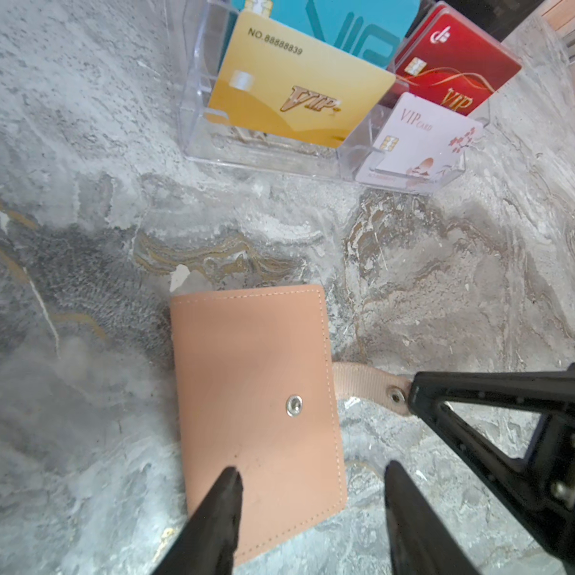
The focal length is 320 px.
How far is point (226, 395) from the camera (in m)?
0.14
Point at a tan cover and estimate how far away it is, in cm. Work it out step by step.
Position in the image: (251, 338)
Endpoints: (180, 432), (337, 415)
Span in the image = sqrt((337 - 180)^2 + (432 - 415)^2) = 158 px
Physical span: about 7.2 cm
Distance = focal length * physical span / span in the image = 320 * 7.2 / 158 = 14.6 cm
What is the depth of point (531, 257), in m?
0.36
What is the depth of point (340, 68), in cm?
15.3
